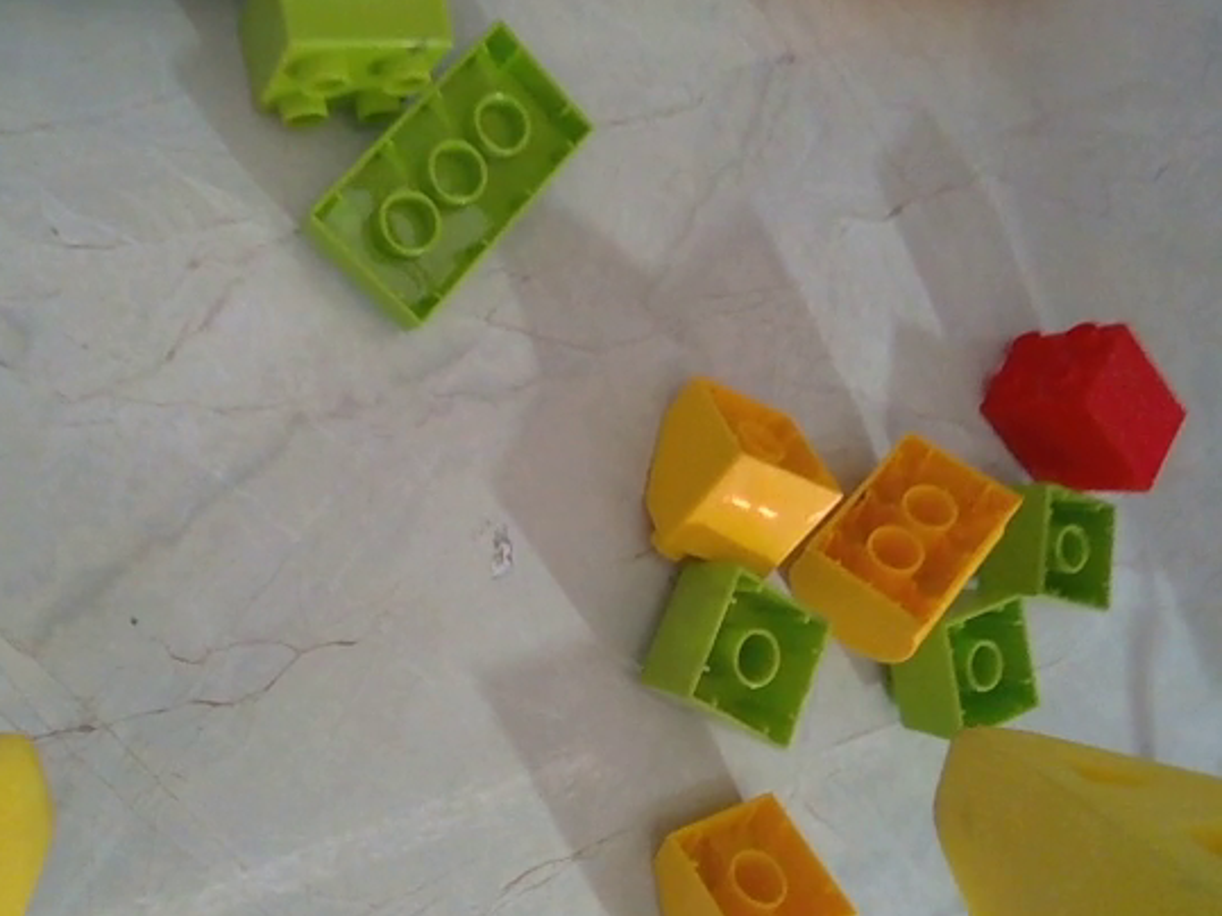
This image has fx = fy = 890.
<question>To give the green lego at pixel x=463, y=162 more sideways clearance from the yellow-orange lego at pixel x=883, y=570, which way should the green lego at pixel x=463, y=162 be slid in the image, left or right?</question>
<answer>Left</answer>
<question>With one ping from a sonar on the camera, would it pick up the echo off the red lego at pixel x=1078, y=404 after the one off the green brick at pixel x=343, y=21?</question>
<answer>Yes</answer>
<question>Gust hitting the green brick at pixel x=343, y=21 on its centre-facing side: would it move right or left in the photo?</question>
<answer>Left</answer>
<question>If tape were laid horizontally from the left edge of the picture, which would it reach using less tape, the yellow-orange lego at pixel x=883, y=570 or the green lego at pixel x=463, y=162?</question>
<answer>The green lego</answer>
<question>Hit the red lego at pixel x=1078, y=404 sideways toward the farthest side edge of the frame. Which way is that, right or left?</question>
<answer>Left</answer>
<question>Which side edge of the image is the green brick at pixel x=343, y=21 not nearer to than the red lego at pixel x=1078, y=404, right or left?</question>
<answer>Right</answer>
